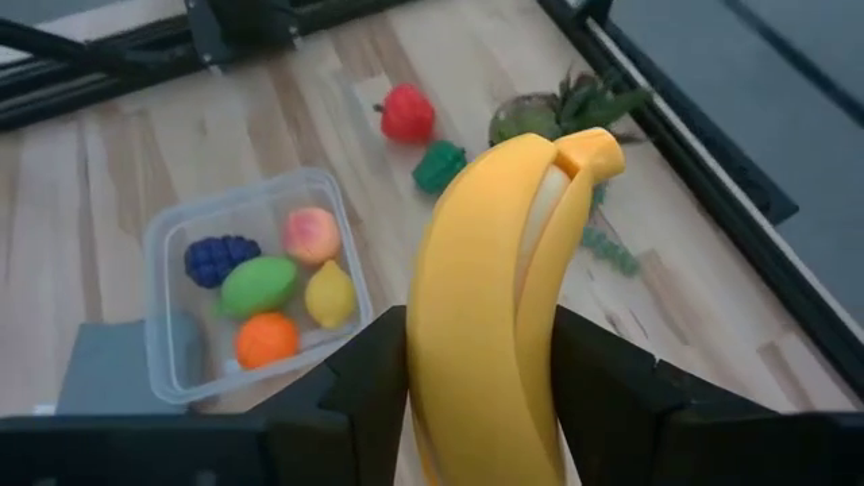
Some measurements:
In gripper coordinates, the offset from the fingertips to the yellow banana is 0.1 inches right, 1.1 inches up and 0.6 inches back.
